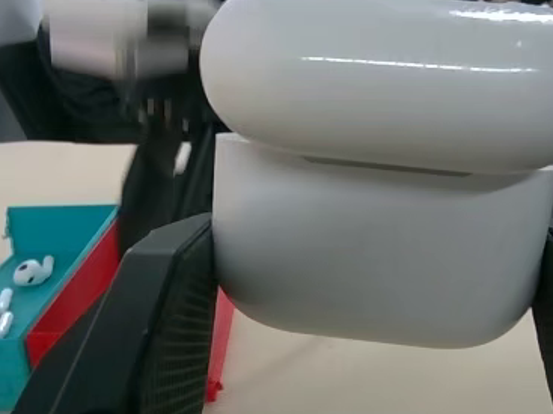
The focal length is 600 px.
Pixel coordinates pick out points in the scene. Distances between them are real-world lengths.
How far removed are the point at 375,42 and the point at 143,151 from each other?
17.3 cm

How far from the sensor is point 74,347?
0.219 feet

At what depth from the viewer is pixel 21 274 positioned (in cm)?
38.0

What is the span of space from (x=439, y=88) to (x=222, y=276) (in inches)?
1.69

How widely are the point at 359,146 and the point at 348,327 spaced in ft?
0.093

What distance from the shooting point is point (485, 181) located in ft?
0.260

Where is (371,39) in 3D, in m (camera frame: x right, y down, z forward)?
(0.012, -0.021, 0.074)

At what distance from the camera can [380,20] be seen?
0.245 feet

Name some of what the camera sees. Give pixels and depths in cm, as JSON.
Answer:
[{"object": "lid", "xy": [404, 76], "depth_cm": 7.2}]

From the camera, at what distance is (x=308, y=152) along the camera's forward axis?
0.081m

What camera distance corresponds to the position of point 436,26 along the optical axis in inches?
2.89

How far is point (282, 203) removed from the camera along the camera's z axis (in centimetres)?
8.5

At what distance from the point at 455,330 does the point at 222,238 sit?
0.120 feet

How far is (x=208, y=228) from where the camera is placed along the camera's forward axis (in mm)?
93

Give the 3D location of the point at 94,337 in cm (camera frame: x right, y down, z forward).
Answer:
(-2.0, 1.4, 6.7)
